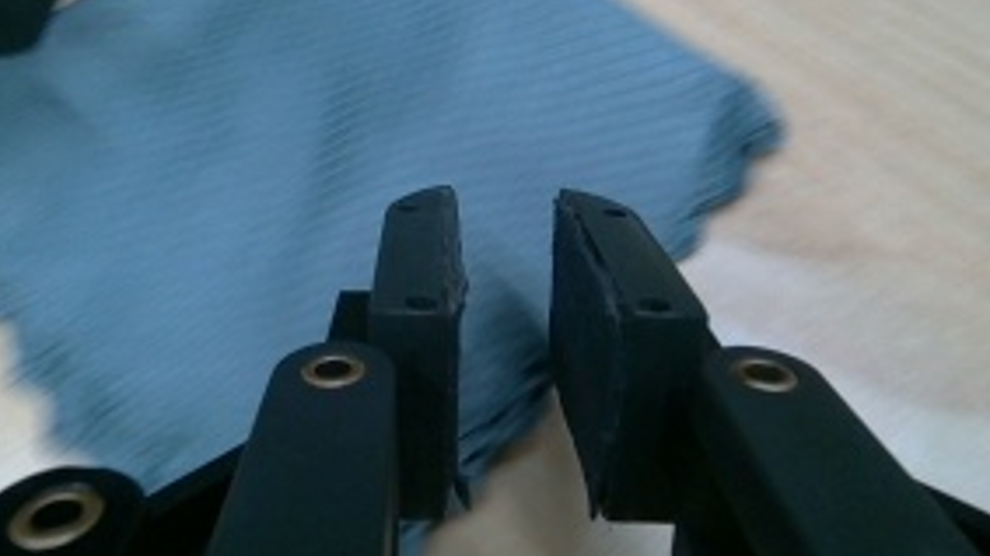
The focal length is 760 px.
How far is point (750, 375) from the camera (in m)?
0.07
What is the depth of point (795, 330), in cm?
11.9
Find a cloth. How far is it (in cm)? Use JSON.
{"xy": [348, 54], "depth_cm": 15.0}
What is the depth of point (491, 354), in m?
0.10
